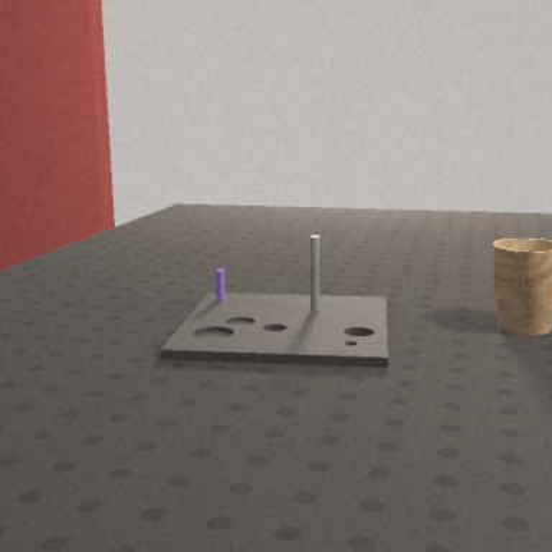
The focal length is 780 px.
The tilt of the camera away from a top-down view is 77 degrees.
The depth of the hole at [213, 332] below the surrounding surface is 0.5 cm.
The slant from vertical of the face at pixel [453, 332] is 90 degrees.
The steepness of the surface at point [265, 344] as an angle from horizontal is 0 degrees.
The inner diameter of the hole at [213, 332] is 3.4 cm.
